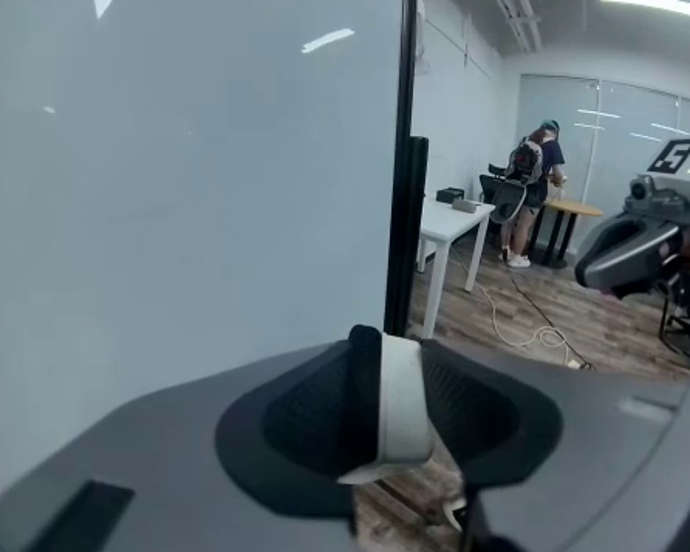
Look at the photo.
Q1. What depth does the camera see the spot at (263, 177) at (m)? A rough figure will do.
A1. Approx. 0.12 metres.

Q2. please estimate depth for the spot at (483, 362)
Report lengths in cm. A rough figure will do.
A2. Approx. 7 centimetres.

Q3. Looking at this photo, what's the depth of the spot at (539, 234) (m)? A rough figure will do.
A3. Approx. 2.32 metres.

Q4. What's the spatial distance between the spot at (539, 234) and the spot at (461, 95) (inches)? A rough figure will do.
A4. Approx. 78 inches.

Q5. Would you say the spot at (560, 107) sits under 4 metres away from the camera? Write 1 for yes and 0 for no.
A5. 1

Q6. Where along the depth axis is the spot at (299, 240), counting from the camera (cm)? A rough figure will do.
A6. Approx. 16 centimetres.

